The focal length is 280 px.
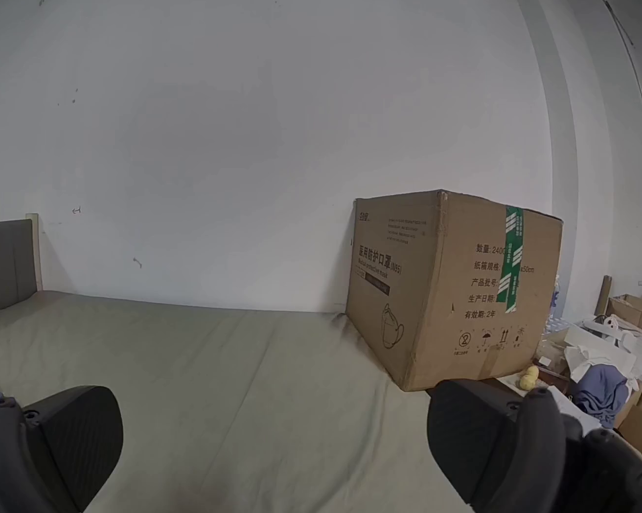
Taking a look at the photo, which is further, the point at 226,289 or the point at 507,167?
the point at 507,167

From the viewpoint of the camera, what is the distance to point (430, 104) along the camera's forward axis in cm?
118.2

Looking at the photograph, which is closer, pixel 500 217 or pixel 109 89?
pixel 500 217

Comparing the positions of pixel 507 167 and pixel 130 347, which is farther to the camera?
pixel 507 167

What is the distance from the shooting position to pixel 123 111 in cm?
89.2

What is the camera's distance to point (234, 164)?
1.05 meters

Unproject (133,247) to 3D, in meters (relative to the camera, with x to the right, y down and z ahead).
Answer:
(-0.791, -0.038, 1.001)

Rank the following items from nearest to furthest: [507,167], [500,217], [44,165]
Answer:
[500,217], [44,165], [507,167]

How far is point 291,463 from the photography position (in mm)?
384

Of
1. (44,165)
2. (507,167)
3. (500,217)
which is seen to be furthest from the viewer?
(507,167)

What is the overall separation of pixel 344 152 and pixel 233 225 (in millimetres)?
560

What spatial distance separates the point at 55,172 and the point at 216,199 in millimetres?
844

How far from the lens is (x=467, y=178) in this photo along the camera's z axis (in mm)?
1284

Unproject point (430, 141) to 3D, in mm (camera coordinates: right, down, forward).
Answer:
(538, -537, 1210)

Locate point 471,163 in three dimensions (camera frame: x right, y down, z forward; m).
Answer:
(0.796, -0.470, 1.277)

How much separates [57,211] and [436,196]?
149.8 centimetres

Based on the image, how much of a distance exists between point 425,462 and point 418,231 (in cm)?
51.4

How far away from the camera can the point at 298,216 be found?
44.86 inches

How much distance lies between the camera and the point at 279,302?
1178 millimetres

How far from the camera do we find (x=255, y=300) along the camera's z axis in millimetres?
1154

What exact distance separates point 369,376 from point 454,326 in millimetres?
257

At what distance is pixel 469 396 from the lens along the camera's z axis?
71mm

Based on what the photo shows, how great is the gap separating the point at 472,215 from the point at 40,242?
5.665 ft
